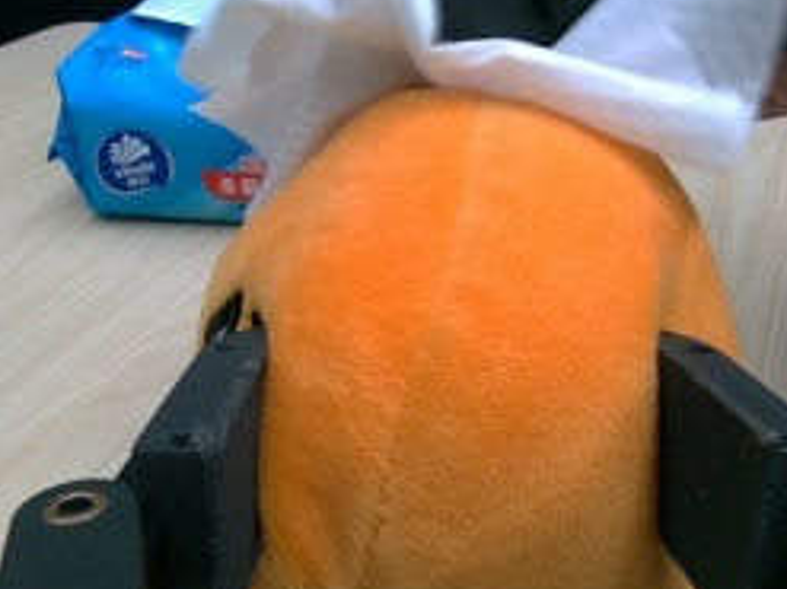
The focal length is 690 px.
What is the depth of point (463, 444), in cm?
7.7
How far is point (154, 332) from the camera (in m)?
0.258
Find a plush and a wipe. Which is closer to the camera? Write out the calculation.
Plush: at (473, 259), depth ≈ 8.3 cm
Wipe: at (320, 36), depth ≈ 12.7 cm
Comparison: 8.3 < 12.7
Answer: plush
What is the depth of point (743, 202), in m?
0.319
